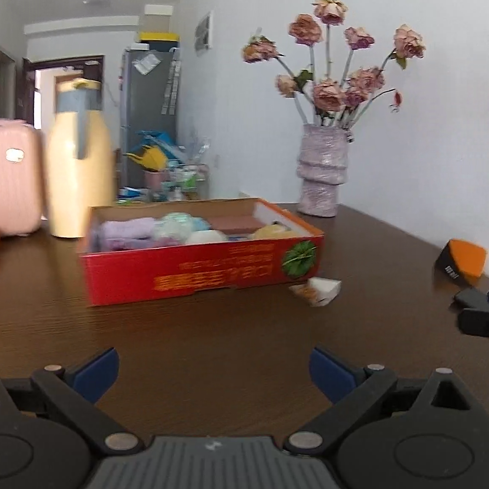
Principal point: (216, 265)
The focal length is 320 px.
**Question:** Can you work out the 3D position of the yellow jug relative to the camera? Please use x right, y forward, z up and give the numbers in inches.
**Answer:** (-9.8, 20.0, 8.0)

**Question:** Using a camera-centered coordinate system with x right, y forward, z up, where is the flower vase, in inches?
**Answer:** (10.7, 29.0, 9.9)

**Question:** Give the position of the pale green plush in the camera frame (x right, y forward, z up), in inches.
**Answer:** (-2.1, 17.1, 2.6)

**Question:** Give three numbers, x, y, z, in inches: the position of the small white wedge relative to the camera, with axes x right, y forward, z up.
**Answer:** (5.3, 15.5, -1.0)

